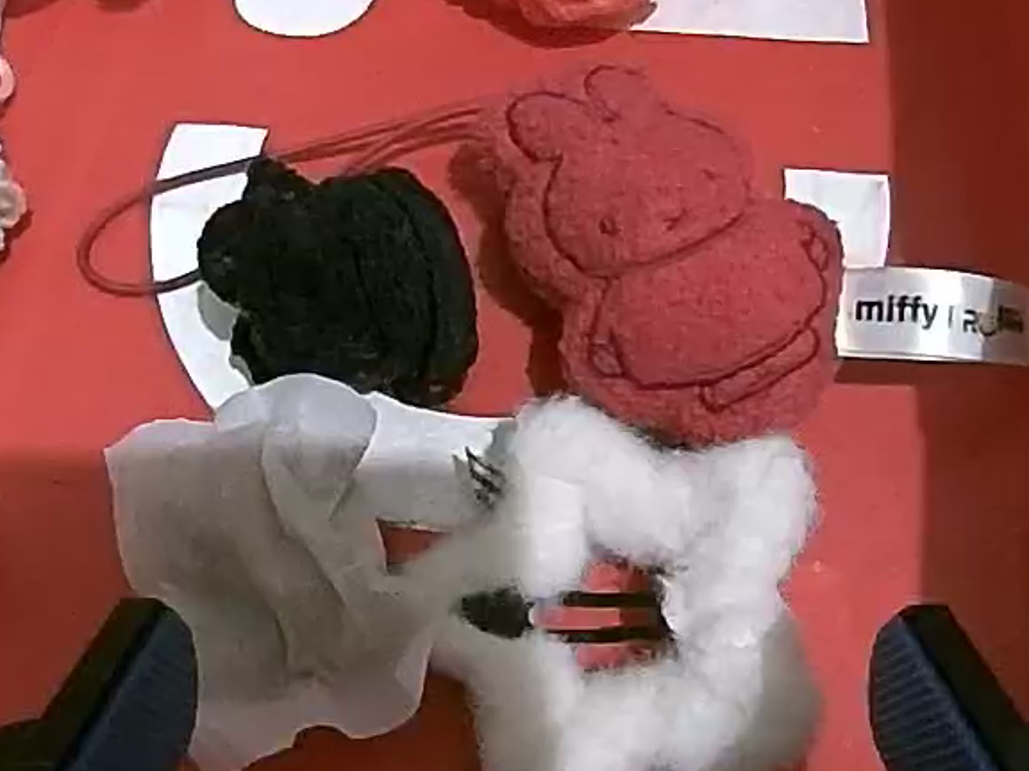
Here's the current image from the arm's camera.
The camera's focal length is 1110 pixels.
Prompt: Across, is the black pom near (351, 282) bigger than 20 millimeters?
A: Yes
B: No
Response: A

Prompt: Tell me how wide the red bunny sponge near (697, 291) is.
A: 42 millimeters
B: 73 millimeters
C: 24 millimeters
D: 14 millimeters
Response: A

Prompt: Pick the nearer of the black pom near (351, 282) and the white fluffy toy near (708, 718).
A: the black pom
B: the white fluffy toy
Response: B

